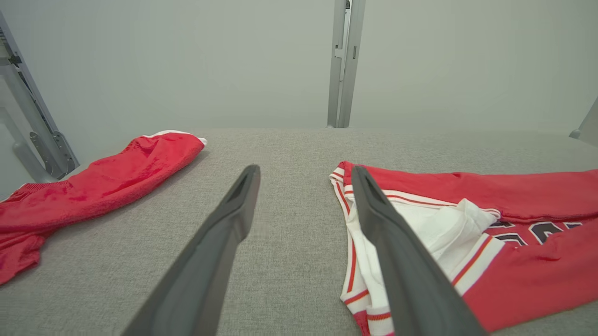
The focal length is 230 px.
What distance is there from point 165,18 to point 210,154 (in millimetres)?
530

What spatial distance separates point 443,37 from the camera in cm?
66.7

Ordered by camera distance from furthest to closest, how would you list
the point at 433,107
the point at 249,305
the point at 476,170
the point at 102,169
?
the point at 433,107 → the point at 476,170 → the point at 102,169 → the point at 249,305

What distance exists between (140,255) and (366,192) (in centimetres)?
24.3

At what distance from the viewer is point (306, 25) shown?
25.92 inches

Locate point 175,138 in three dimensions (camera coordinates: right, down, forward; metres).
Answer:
(-0.195, -0.036, 0.361)

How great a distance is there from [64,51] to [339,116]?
0.900 metres

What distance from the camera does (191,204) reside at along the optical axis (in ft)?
0.923

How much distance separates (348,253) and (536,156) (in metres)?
0.420

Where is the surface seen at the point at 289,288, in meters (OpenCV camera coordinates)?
(-0.008, 0.112, 0.199)

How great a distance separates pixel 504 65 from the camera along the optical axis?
2.329ft

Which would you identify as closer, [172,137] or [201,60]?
[172,137]

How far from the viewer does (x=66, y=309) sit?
183mm

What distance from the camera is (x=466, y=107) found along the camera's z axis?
783 millimetres

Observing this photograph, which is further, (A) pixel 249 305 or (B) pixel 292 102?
(B) pixel 292 102

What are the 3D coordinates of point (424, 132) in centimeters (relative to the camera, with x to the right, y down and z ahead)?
(26.6, -6.1, 47.6)

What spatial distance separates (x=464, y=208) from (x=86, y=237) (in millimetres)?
398

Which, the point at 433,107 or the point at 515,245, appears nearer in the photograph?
the point at 515,245

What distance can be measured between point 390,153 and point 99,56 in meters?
0.886

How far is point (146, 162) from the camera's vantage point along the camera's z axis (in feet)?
1.026

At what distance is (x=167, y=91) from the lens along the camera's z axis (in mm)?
746

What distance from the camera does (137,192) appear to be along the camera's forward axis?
279 millimetres

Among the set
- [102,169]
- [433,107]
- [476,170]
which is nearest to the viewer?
[102,169]
